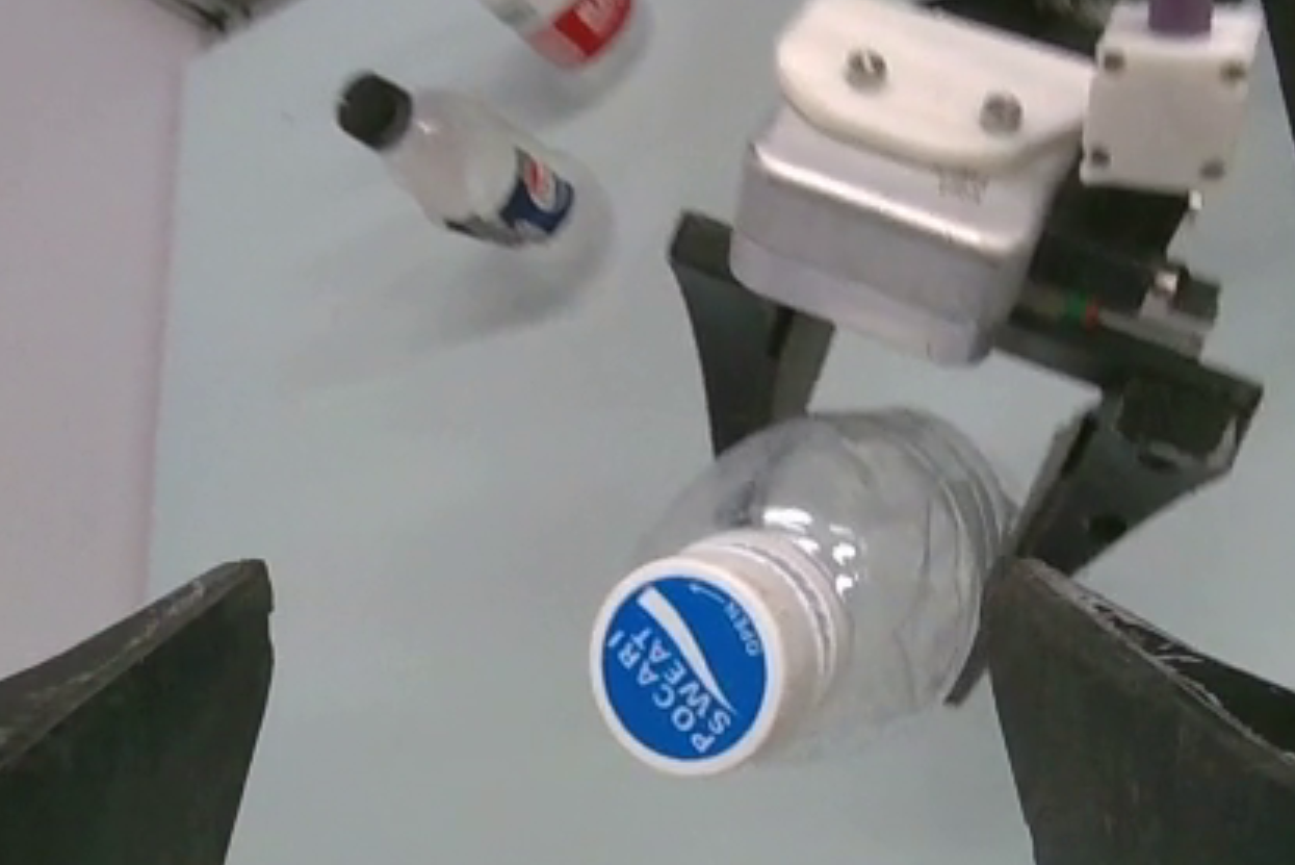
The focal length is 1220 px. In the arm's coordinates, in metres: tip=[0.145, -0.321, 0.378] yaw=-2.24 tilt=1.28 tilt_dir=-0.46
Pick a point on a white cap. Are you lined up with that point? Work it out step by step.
White cap: pixel (716, 641)
Going straight down, the gripper lands at: (689, 603)
Error right in the picture ≈ 0.002 m
Error up in the picture ≈ -0.005 m
Picture right, in the arm's axes = (cos(yaw), sin(yaw)) = (cos(-2.24), sin(-2.24)) = (-0.620, -0.784)
Picture up, in the arm's axes = (-sin(yaw), cos(yaw)) = (0.784, -0.620)
Move = error right * picture right + error up * picture up = 0.002 * (-0.620, -0.784) + (-0.005) * (0.784, -0.620) = (-0.005, 0.002) m
New position = tip + move = (0.145, -0.321) + (-0.005, 0.002) = (0.140, -0.319) m
Distance to move = sqrt((-0.005)^2 + 0.002^2) = 0.005 m
Lined up (within 0.02 m)? 0.005 < 0.02, so yes
